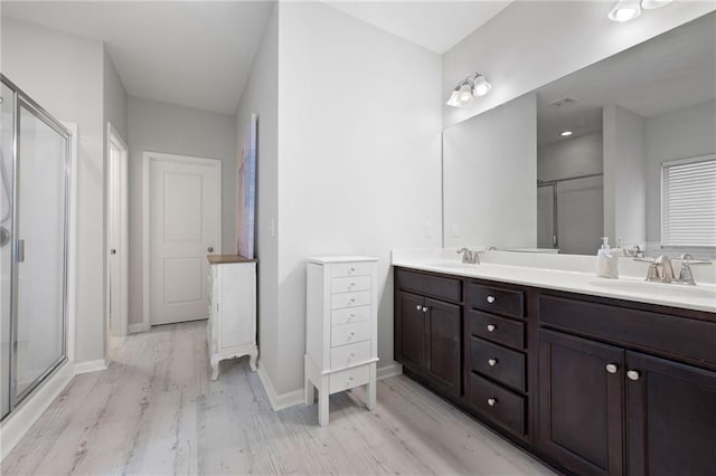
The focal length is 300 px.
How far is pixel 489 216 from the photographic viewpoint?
2318 millimetres

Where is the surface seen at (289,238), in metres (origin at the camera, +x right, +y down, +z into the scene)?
(-0.45, 0.00, 1.95)

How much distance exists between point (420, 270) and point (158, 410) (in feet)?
6.26

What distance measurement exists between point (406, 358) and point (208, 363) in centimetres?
170

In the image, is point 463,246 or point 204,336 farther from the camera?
point 204,336

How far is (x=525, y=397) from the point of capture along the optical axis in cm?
145

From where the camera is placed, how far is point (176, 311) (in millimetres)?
3754

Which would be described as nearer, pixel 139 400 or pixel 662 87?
pixel 662 87

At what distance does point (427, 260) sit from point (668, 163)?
1508mm

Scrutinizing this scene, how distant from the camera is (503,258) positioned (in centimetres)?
222

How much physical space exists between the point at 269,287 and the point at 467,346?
53.7 inches

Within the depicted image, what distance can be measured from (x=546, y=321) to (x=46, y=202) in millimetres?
3233

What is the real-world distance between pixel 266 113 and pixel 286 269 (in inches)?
47.5

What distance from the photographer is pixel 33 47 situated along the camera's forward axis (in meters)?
2.34

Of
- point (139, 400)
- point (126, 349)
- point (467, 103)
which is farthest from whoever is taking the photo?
point (126, 349)

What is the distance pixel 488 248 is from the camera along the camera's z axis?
2.33m

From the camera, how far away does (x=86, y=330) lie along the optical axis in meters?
2.47

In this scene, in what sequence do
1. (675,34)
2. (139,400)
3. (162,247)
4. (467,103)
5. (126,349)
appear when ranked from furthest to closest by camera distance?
(162,247)
(126,349)
(467,103)
(139,400)
(675,34)

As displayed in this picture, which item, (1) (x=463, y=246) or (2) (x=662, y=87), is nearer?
(2) (x=662, y=87)

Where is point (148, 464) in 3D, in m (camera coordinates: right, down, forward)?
(-1.00, 1.08, 1.43)

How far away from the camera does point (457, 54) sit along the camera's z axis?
251 cm

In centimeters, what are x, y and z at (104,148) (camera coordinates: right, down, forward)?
(-220, -78, 259)

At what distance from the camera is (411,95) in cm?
248
